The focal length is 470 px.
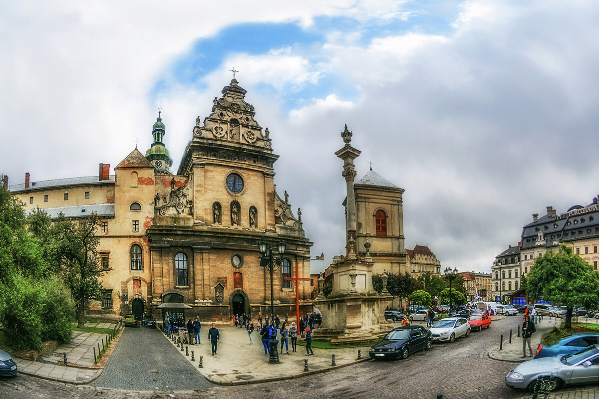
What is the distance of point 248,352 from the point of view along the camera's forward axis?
81.4 ft

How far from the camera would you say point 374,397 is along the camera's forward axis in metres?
14.3

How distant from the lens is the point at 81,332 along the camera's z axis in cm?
2975

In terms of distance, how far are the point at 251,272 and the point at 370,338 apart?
23.9 metres

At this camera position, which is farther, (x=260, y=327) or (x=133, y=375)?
(x=260, y=327)

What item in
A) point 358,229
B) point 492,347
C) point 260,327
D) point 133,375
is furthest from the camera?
point 358,229

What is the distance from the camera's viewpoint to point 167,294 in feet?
142

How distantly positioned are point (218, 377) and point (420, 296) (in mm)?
30253

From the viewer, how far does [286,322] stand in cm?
2830

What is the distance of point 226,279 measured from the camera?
4619cm

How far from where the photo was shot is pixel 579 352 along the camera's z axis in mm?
13688

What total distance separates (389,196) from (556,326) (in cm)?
2858

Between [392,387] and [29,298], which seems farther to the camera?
[29,298]

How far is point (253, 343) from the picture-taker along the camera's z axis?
94.5ft

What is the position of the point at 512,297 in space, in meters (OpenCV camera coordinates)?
(34.82, 15.96, 76.06)

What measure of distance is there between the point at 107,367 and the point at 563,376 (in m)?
17.0

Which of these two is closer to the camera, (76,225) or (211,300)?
(76,225)

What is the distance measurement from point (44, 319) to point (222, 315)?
2442cm

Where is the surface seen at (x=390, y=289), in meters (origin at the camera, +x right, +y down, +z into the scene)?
(9.59, 9.54, 49.25)

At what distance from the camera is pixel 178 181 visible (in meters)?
49.8

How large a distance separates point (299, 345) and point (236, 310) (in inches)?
838

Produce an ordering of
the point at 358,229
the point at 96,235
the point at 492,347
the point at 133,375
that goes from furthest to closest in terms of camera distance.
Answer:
1. the point at 358,229
2. the point at 96,235
3. the point at 492,347
4. the point at 133,375

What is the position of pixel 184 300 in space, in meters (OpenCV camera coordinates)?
(-10.85, 9.54, 43.88)
